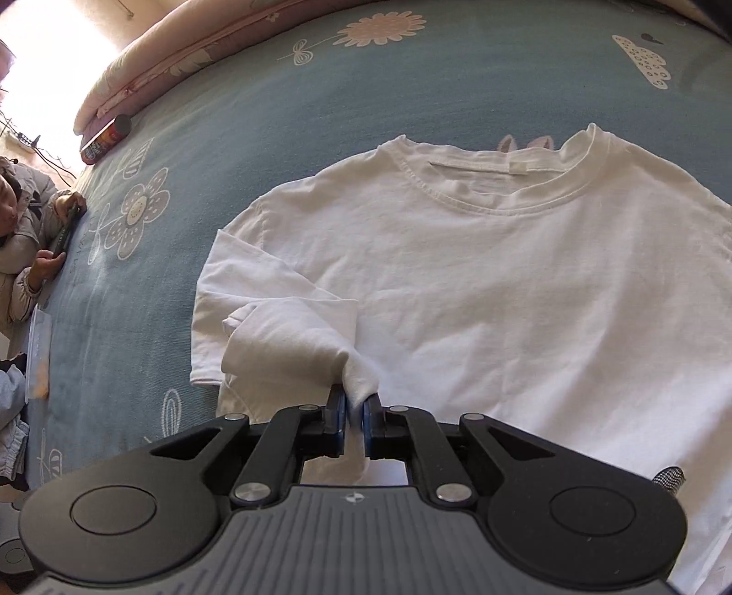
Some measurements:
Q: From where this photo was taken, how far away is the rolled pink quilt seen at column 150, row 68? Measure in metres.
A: 0.61 m
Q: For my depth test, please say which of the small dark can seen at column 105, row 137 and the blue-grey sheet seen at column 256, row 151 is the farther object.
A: the small dark can
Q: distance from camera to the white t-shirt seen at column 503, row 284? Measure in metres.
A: 0.21 m
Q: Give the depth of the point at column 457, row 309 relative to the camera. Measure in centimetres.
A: 21 cm
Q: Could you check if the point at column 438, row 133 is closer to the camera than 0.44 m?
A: yes
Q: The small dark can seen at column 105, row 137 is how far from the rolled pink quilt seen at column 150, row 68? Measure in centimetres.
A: 22 cm
